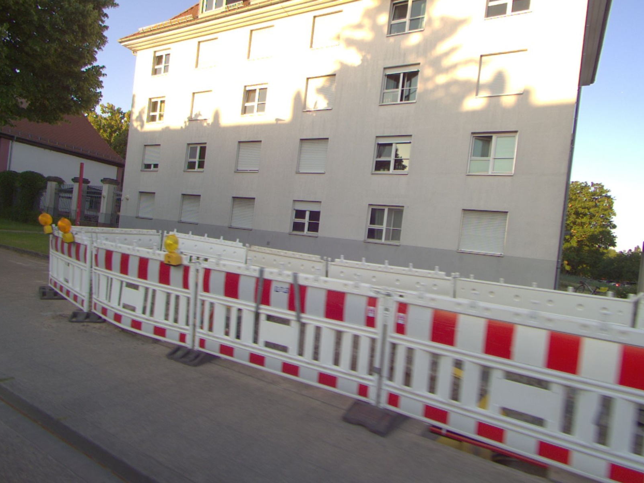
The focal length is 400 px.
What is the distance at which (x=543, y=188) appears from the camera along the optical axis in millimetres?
13076

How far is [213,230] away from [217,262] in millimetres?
12454

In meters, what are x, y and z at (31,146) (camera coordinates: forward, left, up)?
(35.34, 25.48, 7.99)

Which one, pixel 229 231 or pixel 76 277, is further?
pixel 229 231

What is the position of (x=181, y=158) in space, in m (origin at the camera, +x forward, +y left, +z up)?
(22.15, 7.77, 4.37)

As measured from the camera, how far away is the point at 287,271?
759cm

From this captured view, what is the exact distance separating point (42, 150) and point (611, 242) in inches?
2891

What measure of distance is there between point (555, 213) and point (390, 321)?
9.28 metres

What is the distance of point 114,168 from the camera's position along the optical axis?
4186 cm

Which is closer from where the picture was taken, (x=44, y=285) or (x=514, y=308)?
(x=514, y=308)

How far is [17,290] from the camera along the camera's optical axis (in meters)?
7.00

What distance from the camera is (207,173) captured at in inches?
831

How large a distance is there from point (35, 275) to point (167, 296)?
5961mm

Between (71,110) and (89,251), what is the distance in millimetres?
6869

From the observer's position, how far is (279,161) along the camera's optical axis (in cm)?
1869

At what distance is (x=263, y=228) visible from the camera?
1892 centimetres

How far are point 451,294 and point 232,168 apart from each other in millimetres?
16229

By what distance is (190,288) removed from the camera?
427 cm

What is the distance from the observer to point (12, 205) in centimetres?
3242

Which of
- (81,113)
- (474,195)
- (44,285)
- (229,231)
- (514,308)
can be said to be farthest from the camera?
(229,231)

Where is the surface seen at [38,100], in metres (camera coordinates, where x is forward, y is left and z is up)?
(10.66, 7.48, 3.56)

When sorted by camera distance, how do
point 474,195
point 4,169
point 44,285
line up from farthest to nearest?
1. point 4,169
2. point 474,195
3. point 44,285
